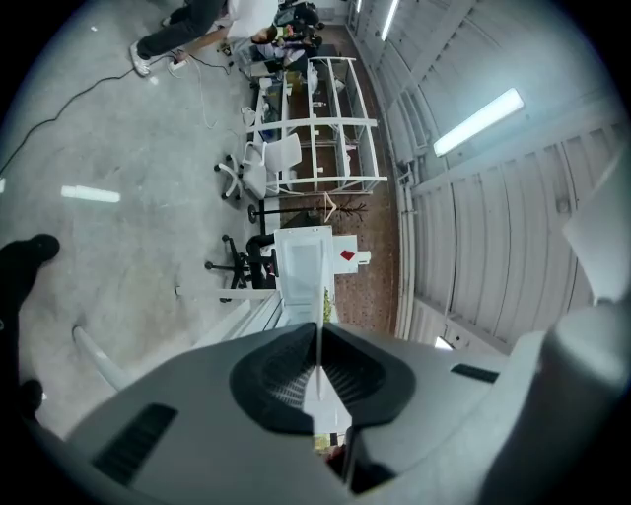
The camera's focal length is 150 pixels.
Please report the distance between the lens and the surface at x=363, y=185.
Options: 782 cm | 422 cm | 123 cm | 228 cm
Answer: 228 cm
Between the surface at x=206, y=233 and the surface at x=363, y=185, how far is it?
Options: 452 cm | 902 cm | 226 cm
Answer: 226 cm
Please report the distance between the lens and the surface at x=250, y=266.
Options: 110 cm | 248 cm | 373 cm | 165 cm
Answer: 110 cm
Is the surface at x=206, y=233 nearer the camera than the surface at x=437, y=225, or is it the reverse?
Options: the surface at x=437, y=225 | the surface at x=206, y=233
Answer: the surface at x=206, y=233
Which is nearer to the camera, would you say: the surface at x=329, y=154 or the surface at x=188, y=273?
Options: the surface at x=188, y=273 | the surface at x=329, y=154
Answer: the surface at x=188, y=273
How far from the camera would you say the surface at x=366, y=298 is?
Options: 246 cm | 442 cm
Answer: 246 cm
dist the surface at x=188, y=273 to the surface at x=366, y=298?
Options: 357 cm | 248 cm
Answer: 248 cm
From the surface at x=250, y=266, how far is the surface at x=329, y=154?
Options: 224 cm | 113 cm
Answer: 224 cm
